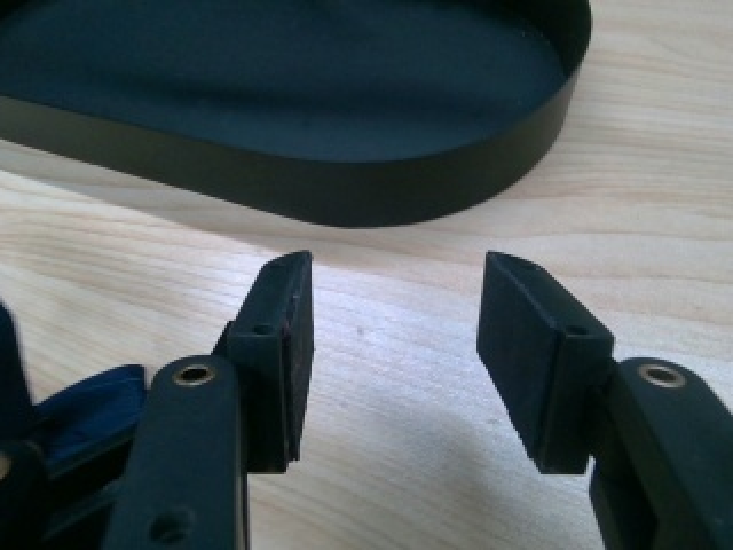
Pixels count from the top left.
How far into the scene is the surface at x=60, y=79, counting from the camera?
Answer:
approx. 22.9cm
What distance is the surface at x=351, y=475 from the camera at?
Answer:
approx. 12.4cm
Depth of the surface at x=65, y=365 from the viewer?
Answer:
approx. 14.8cm
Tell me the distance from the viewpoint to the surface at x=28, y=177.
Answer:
approx. 19.6cm
